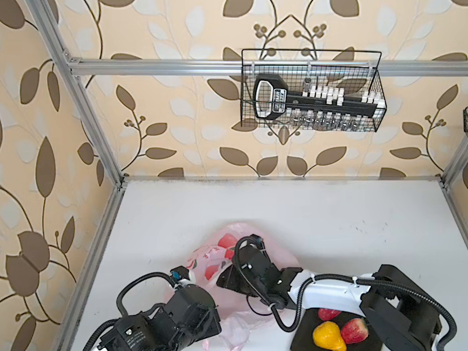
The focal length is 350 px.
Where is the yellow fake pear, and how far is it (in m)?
(326, 335), 0.814 m
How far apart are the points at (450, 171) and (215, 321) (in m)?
1.00
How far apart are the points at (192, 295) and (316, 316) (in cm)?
44.5
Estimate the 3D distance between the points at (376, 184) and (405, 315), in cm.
76.9
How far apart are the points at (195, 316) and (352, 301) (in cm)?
25.2
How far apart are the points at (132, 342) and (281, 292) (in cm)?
29.3
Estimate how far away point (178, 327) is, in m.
0.54
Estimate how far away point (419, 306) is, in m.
0.54
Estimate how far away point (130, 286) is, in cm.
70.0
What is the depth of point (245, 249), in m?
0.75
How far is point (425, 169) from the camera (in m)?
1.24
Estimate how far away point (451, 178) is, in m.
1.23
